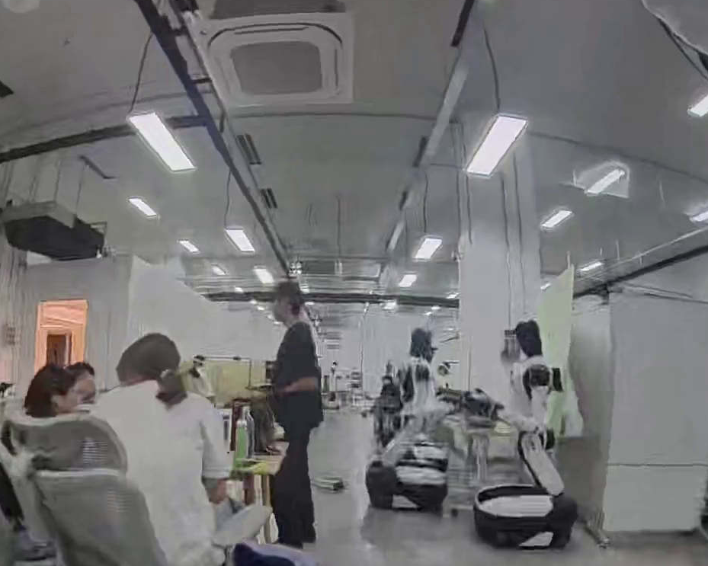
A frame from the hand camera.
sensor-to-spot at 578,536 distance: 8.4 ft
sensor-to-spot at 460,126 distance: 21.2 ft
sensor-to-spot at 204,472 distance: 3.7 ft
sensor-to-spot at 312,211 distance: 28.8 ft
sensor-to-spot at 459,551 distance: 7.8 ft
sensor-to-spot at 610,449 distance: 8.4 ft
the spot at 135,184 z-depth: 23.1 ft
